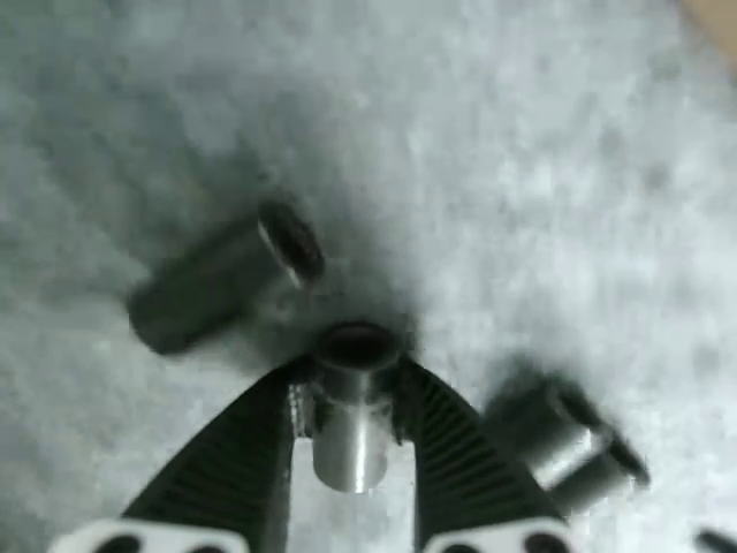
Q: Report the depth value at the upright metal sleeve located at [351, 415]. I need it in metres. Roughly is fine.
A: 0.10 m
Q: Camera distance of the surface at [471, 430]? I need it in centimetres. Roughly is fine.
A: 10 cm
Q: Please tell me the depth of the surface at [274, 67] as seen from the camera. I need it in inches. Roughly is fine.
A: 3 in
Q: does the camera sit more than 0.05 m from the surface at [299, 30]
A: Yes
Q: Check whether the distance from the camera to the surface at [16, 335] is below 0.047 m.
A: No
